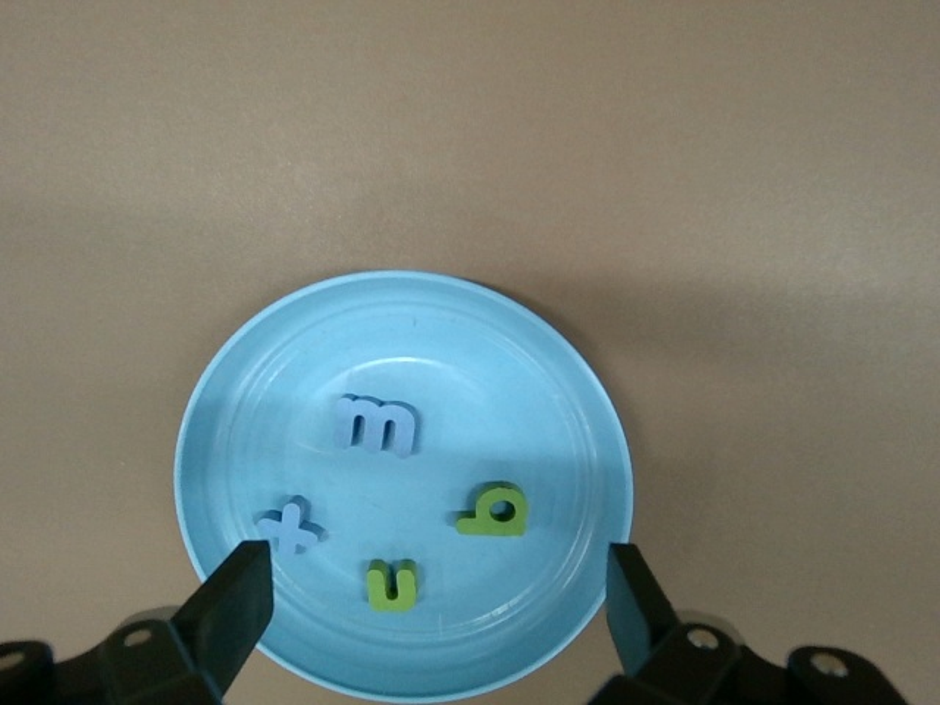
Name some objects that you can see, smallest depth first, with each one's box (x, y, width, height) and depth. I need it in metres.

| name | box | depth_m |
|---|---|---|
| green foam letter | [457, 482, 72, 54] | 0.266 |
| blue plate | [175, 272, 458, 430] | 0.267 |
| green foam letter | [367, 560, 50, 51] | 0.270 |

